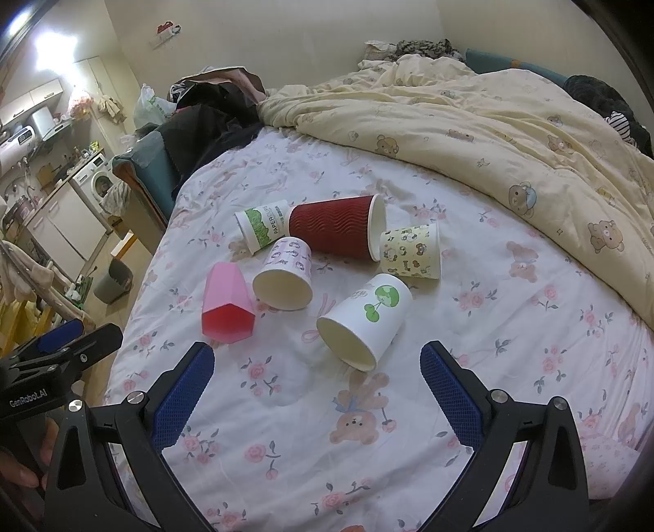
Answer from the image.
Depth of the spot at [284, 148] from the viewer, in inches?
25.1 in.
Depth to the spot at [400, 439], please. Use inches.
7.1 in.
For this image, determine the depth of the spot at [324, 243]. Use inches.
12.4 in.
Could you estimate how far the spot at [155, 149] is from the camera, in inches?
20.1 in.
